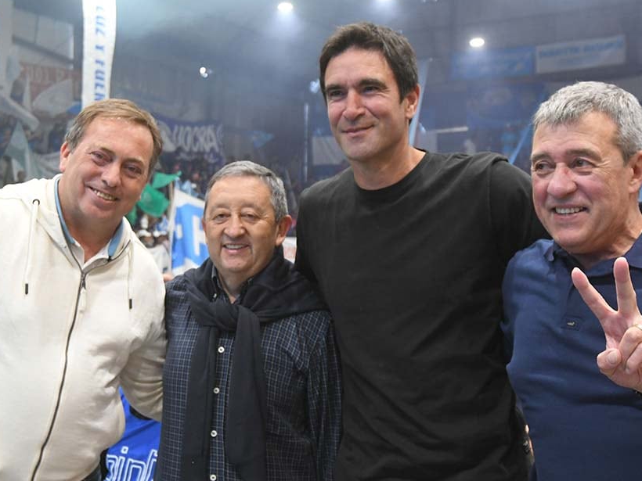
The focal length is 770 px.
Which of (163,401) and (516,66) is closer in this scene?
(163,401)

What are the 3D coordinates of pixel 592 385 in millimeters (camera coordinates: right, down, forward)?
(455, 246, 1314)

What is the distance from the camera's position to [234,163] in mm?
1893

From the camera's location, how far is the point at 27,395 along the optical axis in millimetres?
1505

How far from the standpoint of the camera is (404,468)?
1547mm

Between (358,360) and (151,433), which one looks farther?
(151,433)

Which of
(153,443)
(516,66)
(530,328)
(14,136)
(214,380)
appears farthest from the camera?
(516,66)

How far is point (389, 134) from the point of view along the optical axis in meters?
1.66

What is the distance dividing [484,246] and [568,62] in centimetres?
1485

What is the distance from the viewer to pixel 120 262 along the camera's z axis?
1745 mm

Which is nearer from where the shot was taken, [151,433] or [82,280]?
[82,280]

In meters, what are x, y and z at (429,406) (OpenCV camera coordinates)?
(0.22, 0.34, 1.56)

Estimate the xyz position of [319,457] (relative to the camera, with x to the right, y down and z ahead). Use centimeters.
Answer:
(0, 51, 176)

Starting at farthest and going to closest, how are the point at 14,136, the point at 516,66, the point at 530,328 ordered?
the point at 516,66 → the point at 14,136 → the point at 530,328

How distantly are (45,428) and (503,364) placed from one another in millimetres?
954

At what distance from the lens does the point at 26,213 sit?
1619mm

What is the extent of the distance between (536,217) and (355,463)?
639 mm

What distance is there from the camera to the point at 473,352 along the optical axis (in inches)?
61.9

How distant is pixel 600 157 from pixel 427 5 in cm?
1583

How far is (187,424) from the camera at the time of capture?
67.1 inches

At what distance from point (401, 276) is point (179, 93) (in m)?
14.6

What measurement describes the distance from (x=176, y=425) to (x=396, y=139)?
2.69ft

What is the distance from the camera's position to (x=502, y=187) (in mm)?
1627
